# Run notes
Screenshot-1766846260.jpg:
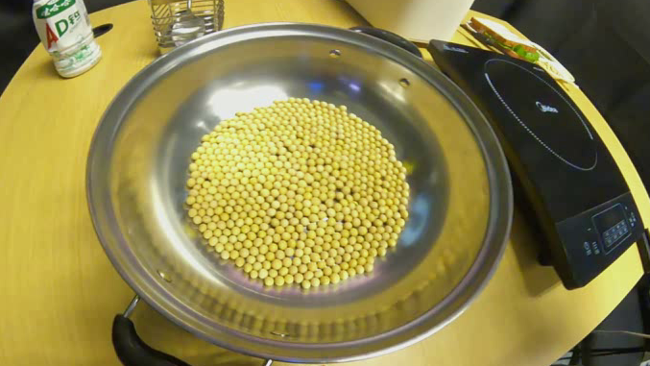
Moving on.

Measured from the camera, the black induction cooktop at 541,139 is 27.8 cm away.
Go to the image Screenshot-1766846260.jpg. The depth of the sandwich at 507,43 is 45.8 cm.
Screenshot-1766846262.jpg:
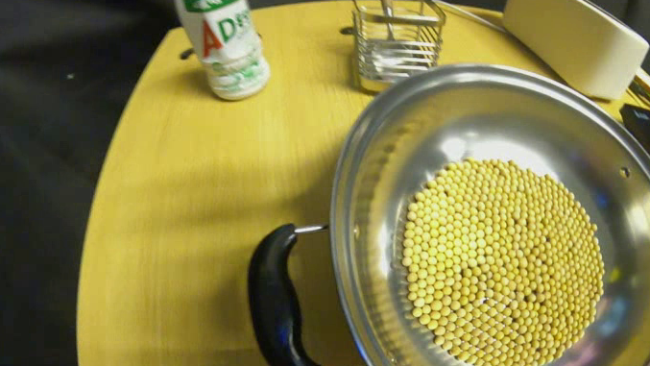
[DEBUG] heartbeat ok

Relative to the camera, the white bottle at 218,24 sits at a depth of 21.4 cm.
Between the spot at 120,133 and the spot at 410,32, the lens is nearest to the spot at 120,133.
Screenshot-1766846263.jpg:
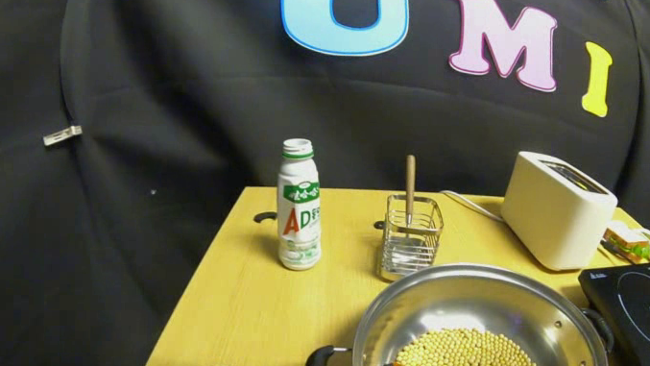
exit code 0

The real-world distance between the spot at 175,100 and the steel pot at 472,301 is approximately 68.9 cm.
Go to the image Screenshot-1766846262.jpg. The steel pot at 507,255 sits 17.9 cm from the camera.
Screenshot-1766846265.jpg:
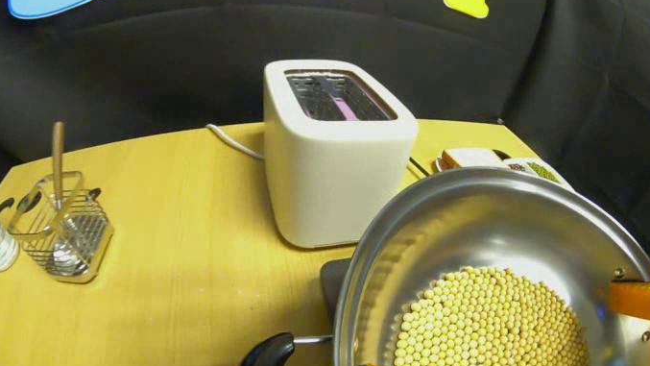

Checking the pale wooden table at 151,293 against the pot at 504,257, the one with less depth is the pot.
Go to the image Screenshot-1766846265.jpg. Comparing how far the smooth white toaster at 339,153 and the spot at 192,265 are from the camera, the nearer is the smooth white toaster at 339,153.
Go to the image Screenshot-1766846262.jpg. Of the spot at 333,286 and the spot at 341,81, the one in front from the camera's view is the spot at 333,286.
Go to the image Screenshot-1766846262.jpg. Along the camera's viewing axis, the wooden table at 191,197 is 23.0 cm out.
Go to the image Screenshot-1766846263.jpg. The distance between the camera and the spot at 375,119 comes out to 71.8 cm.
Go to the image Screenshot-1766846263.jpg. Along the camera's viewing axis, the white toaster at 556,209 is 41.9 cm out.
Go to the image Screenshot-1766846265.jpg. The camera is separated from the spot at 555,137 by 77.2 cm.
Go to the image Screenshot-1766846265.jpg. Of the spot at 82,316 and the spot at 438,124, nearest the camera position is the spot at 82,316.
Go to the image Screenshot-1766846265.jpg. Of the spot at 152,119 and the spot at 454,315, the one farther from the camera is the spot at 152,119.
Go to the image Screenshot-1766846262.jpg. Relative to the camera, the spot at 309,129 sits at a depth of 27.0 cm.
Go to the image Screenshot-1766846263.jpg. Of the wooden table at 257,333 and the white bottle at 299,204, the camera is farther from the white bottle.
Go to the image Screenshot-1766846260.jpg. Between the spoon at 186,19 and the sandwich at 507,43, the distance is 53.4 cm.
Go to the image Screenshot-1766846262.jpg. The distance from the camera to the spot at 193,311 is 17.6 cm.
